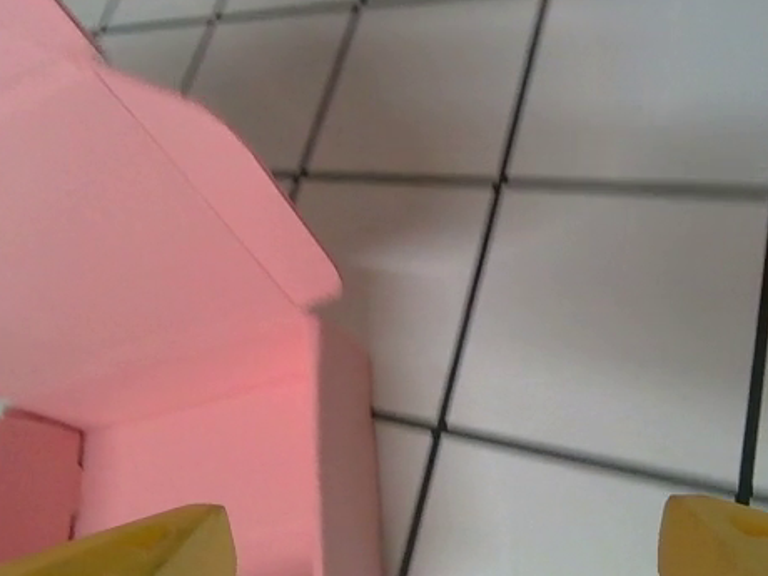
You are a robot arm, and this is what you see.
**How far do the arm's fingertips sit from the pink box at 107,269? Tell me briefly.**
160 mm, roughly.

